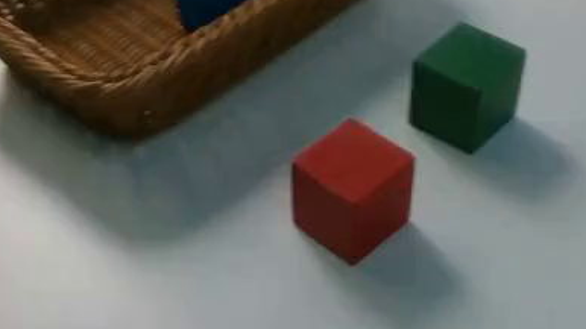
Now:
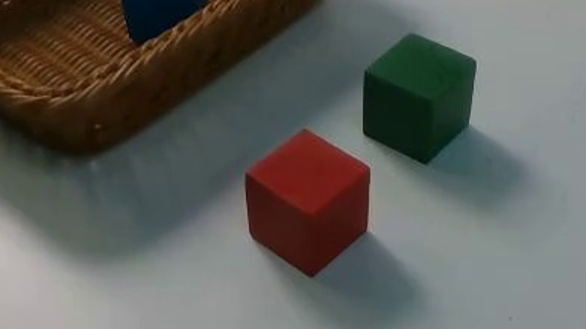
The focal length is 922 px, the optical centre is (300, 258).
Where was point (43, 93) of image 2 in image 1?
[96, 78]
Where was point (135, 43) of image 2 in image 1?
[186, 30]
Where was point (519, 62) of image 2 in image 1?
[571, 54]
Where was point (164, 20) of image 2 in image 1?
[216, 8]
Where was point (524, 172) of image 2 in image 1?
[572, 165]
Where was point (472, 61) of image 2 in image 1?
[522, 51]
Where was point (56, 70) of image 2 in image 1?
[108, 56]
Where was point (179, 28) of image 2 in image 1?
[231, 15]
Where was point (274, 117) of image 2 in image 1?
[320, 106]
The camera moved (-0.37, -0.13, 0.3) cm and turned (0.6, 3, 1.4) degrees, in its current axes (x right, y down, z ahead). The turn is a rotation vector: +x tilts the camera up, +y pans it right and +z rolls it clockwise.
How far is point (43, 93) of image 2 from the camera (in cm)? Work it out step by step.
Same point in image 1: (96, 78)
Lens distortion: small
With the camera's turn undone = (96, 78) rotated by (-0.6, -3, -1.4) degrees = (41, 91)
Parallax in x = 41 - 43 = -2 px, too small to triangulate
Depth by eye ~ 51.3 cm
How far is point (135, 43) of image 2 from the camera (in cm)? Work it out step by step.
Same point in image 1: (186, 30)
Lens distortion: small
With the camera's turn undone = (186, 30) rotated by (-0.6, -3, -1.4) degrees = (132, 42)
Parallax in x = 132 - 135 = -3 px, too small to triangulate
Depth by eye ~ 63.6 cm
